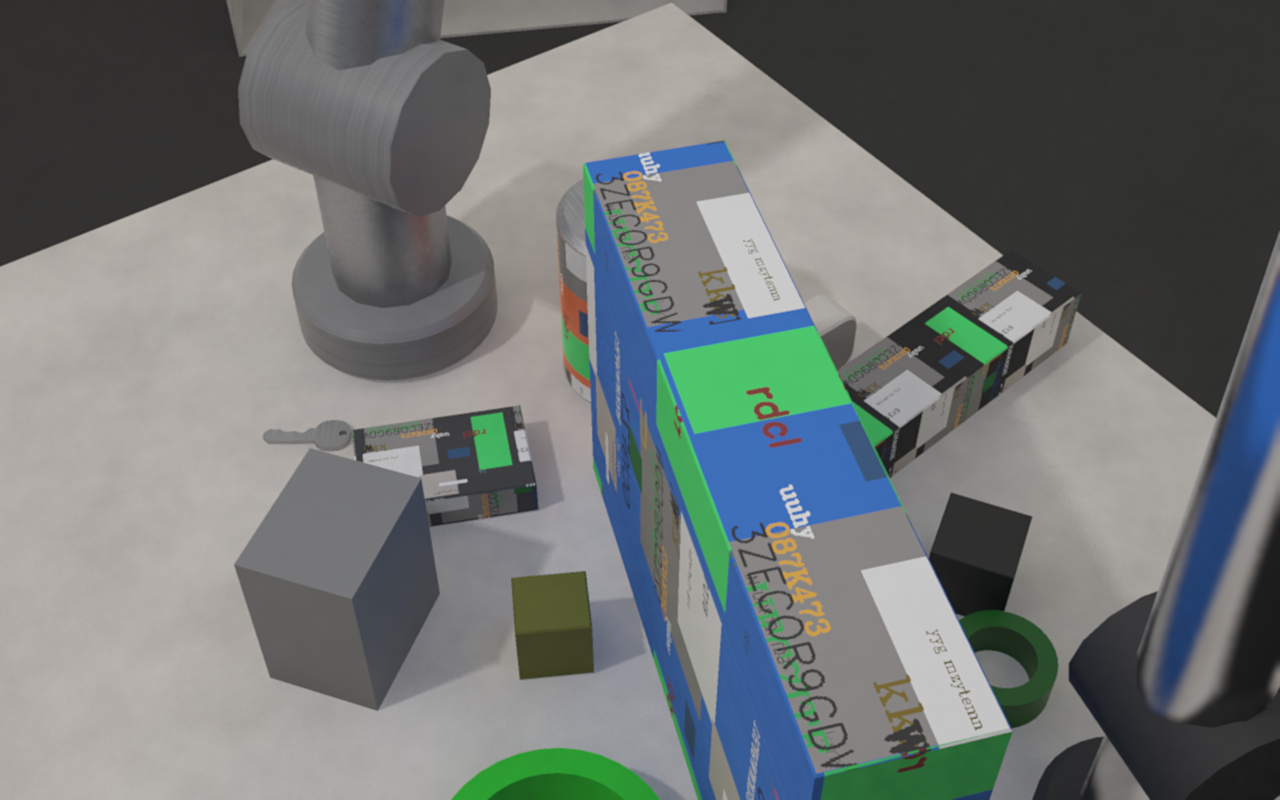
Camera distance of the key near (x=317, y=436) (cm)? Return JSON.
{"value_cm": 77.7}
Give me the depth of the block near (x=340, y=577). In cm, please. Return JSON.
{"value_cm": 61.7}
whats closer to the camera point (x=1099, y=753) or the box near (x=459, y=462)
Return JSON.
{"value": "point (x=1099, y=753)"}
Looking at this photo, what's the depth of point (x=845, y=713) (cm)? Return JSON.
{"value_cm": 44.8}
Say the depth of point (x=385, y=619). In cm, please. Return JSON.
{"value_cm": 65.3}
